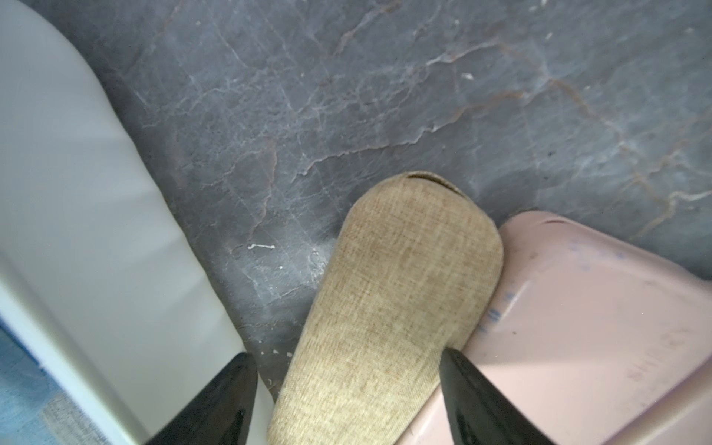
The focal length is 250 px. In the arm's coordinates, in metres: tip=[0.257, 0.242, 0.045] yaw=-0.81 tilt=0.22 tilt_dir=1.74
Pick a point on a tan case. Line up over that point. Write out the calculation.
Tan case: pixel (397, 293)
Going straight down, the gripper lands at: (353, 351)
Gap right in the image ≈ 0.016 m
Gap up in the image ≈ 0.027 m
Image right, in the arm's axes = (cos(yaw), sin(yaw)) = (cos(-0.81), sin(-0.81)) = (0.689, -0.724)
Image up, in the arm's axes = (-sin(yaw), cos(yaw)) = (0.724, 0.689)
Move = gap right * image right + gap up * image up = 0.016 * (0.689, -0.724) + 0.027 * (0.724, 0.689) = (0.031, 0.007) m
Goal = tip + move = (0.257, 0.242) + (0.031, 0.007) = (0.288, 0.249) m
Length of the move = sqrt(0.031^2 + 0.007^2) = 0.032 m
Lined up before moving (within 0.02 m)? 0.032 >= 0.02, so no
